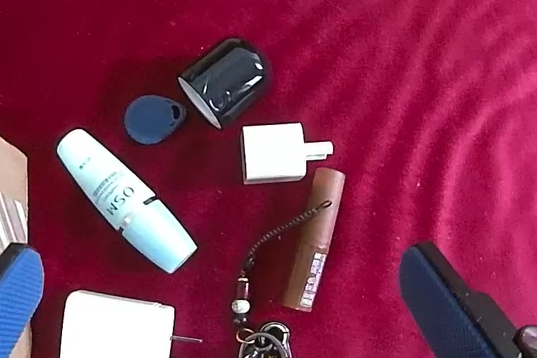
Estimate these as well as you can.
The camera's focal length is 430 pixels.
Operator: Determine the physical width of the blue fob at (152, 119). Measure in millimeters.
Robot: 35 millimeters.
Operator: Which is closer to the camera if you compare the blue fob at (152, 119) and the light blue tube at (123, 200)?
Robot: The light blue tube.
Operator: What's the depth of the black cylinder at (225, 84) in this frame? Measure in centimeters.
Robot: 20.9 centimeters.
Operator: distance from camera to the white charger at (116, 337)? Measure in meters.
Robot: 0.180 meters.
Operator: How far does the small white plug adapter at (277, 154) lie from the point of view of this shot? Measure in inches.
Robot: 8.1 inches.
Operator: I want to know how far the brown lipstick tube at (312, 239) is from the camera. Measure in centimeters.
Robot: 20.5 centimeters.
